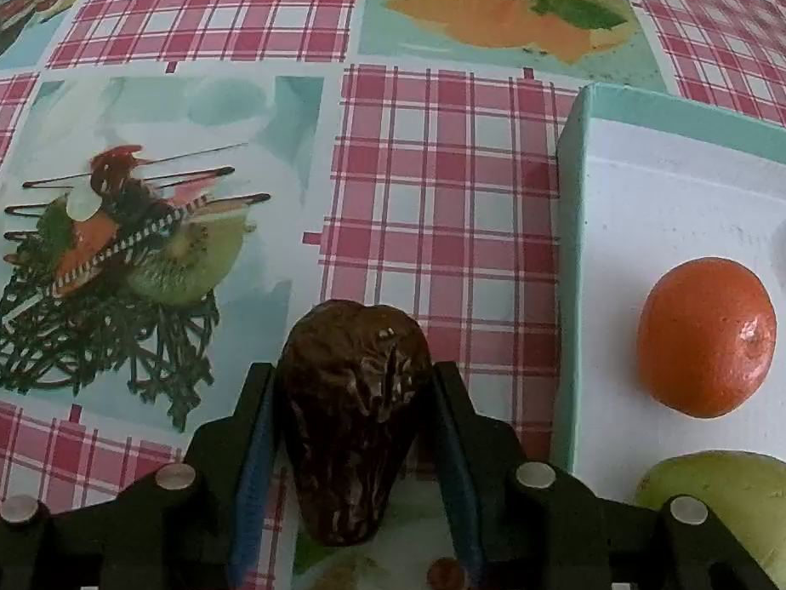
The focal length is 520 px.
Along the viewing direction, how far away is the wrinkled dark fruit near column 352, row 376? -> 3.9 inches
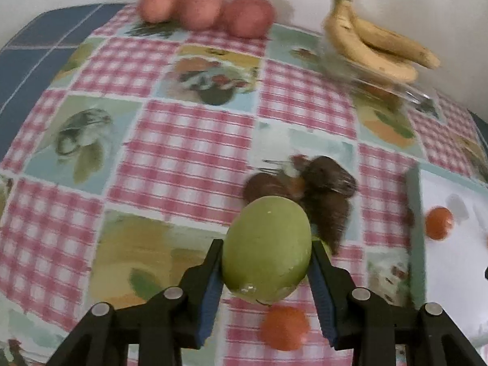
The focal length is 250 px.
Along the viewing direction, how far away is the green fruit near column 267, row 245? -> 3.5 inches
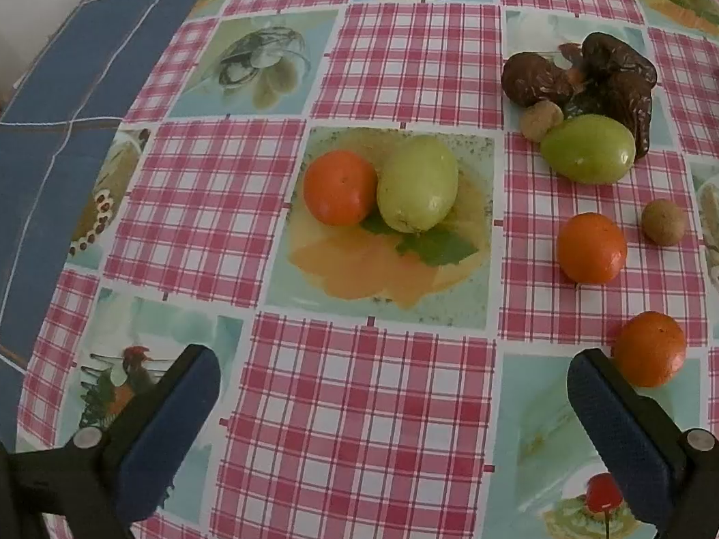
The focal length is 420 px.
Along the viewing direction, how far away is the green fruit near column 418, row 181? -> 7.7 inches
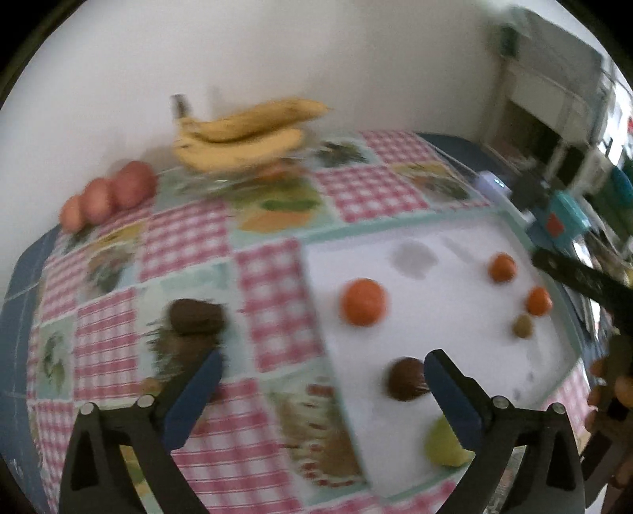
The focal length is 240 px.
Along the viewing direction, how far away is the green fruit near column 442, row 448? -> 5.0 inches
